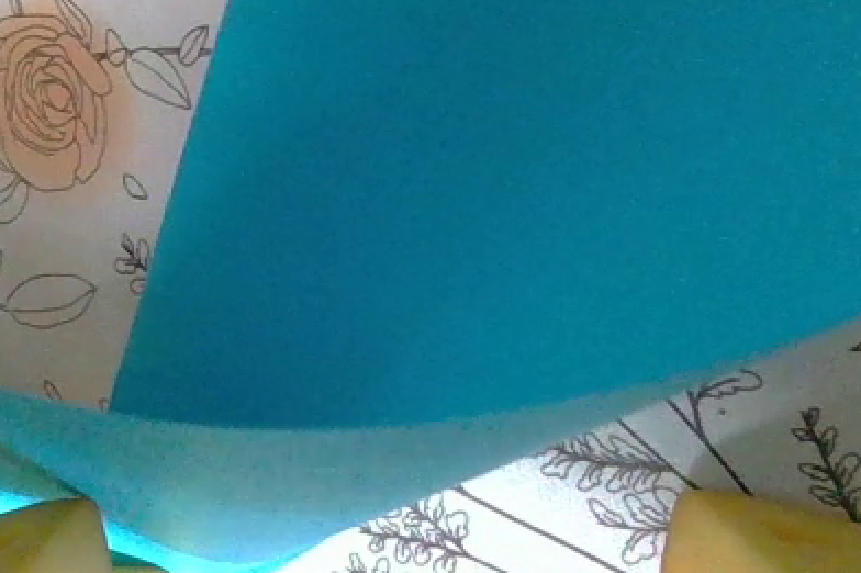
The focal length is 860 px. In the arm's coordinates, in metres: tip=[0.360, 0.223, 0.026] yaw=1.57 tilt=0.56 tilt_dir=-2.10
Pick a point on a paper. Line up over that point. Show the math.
Paper: at (616, 55)
Going straight down, the gripper lands at: (445, 481)
Error right in the image ≈ 0.020 m
Error up in the image ≈ 0.051 m
Image right, in the arm's axes = (cos(yaw), sin(yaw)) = (cos(1.57), sin(1.57)) = (0.001, 1.000)
Image up, in the arm's axes = (-sin(yaw), cos(yaw)) = (-1.000, 0.001)
Move = error right * image right + error up * image up = 0.020 * (0.001, 1.000) + 0.051 * (-1.000, 0.001) = (-0.051, 0.020) m
New position = tip + move = (0.360, 0.223) + (-0.051, 0.020) = (0.309, 0.243) m
Length of the move = sqrt((-0.051)^2 + 0.020^2) = 0.055 m
Lined up to begin with (within 0.02 m)? 0.055 >= 0.02, so no
